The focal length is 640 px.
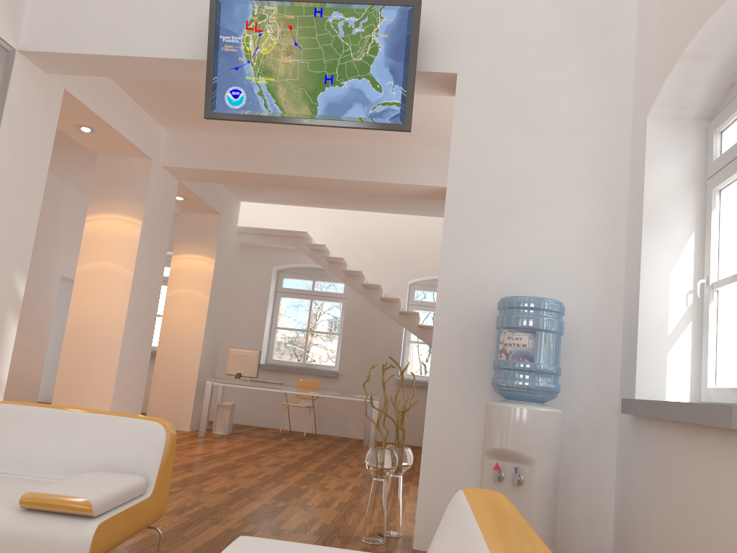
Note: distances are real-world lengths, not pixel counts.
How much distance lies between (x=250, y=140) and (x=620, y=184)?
421cm

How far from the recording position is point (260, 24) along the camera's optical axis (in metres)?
4.17

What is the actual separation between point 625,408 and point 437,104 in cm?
324

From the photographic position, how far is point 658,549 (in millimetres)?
2918

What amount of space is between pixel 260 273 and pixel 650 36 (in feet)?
26.0

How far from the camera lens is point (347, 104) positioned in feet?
13.6

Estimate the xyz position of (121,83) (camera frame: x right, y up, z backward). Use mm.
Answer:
(-2299, 1791, -5936)

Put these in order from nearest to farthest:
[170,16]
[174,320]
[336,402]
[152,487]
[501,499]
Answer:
[501,499] → [152,487] → [170,16] → [174,320] → [336,402]

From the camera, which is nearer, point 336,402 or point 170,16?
point 170,16

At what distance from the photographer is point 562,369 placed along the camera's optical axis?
150 inches

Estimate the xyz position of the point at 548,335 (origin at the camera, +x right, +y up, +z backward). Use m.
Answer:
(0.98, -0.32, -3.46)

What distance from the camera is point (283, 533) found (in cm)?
376

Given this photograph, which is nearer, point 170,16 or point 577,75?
point 577,75

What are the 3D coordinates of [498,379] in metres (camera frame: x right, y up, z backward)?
(0.71, -0.56, -3.50)

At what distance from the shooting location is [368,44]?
13.4ft

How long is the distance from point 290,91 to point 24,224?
2344 mm

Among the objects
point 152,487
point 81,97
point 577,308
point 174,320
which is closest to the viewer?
point 152,487

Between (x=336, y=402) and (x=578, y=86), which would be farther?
(x=336, y=402)

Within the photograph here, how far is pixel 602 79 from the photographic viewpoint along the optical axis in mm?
4097

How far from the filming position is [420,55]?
4.25 metres

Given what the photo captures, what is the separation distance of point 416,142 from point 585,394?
3575 millimetres

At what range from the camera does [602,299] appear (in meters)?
3.86

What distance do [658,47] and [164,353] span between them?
7.16m
